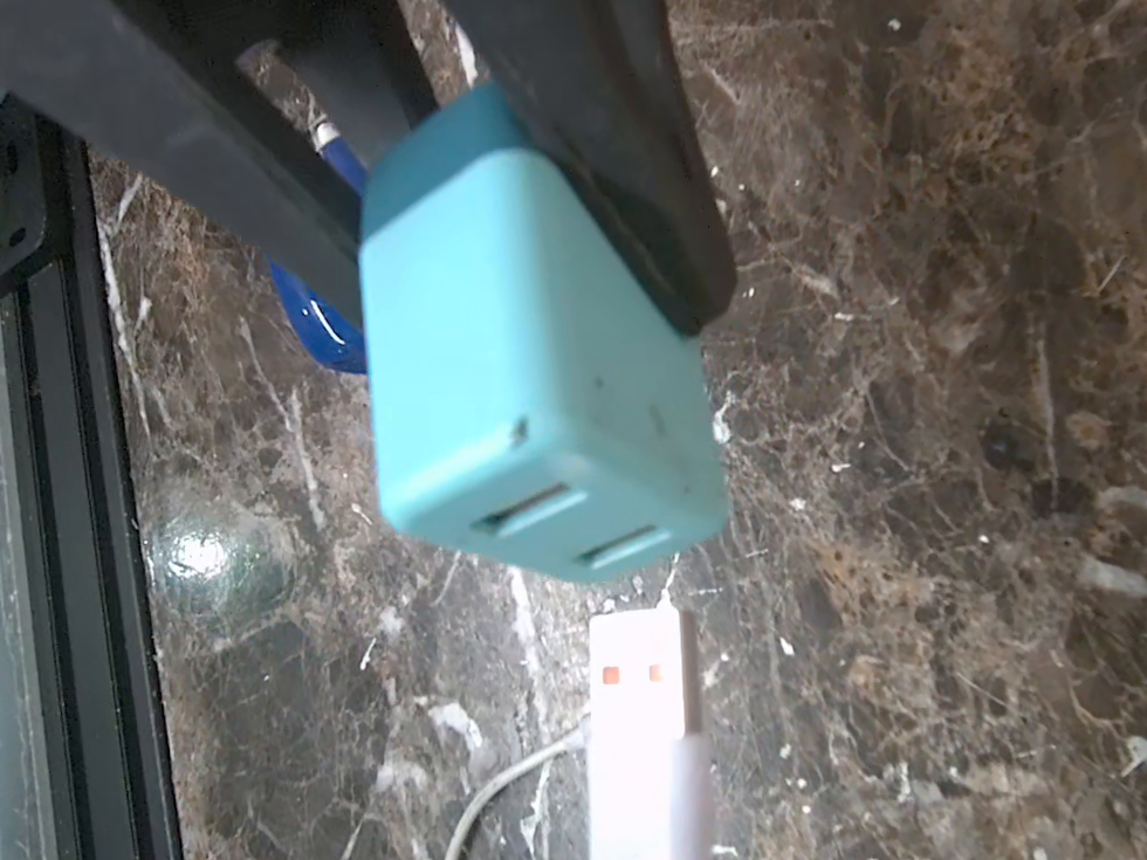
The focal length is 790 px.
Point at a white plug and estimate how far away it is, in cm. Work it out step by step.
Position in the image: (648, 788)
Opposite edges: (588, 806), (712, 803)
Apparent size = √((712 − 588)² + (806 − 803)²) = 124 px
Physical size ≈ 1.3 cm
Distance = focal length × physical size ÷ apparent size = 790 × 1.3 ÷ 124 = 8.3 cm
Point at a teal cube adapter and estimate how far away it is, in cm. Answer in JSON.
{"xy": [548, 461], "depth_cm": 7.3}
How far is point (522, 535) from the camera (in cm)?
8.6
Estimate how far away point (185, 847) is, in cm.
26.9
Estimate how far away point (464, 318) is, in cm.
7.8
